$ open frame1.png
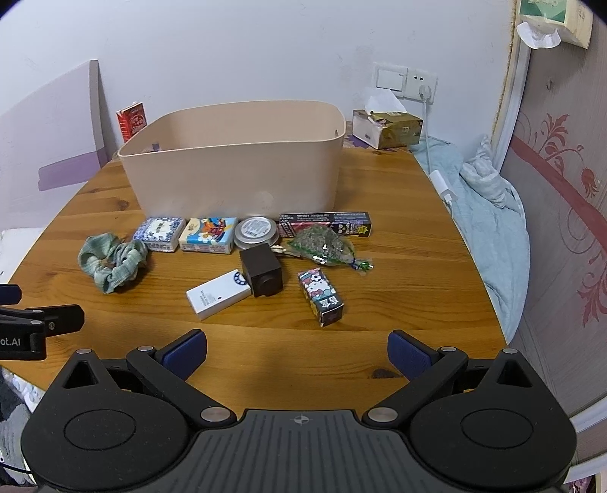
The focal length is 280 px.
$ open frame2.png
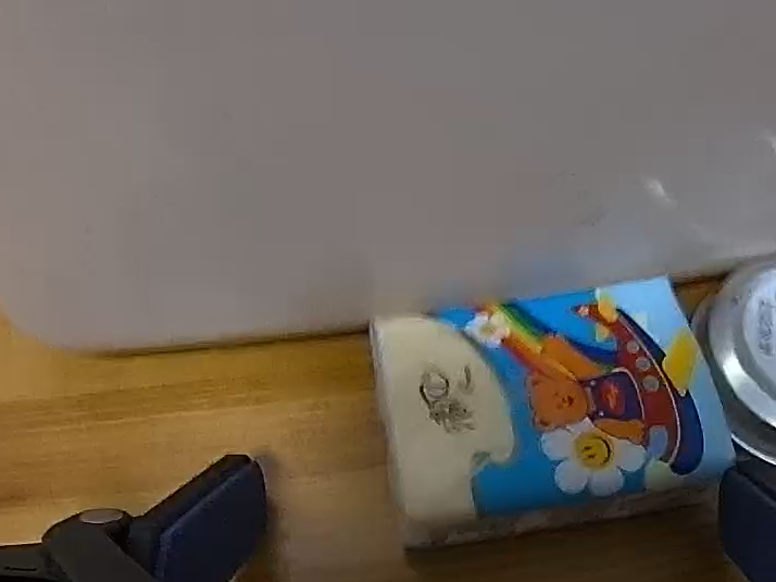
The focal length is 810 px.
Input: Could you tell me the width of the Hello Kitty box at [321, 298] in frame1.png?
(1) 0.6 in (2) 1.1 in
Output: (2)
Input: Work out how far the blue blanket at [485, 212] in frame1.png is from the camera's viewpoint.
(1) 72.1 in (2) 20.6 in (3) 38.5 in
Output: (2)
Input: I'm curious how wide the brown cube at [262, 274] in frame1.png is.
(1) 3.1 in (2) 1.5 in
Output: (2)
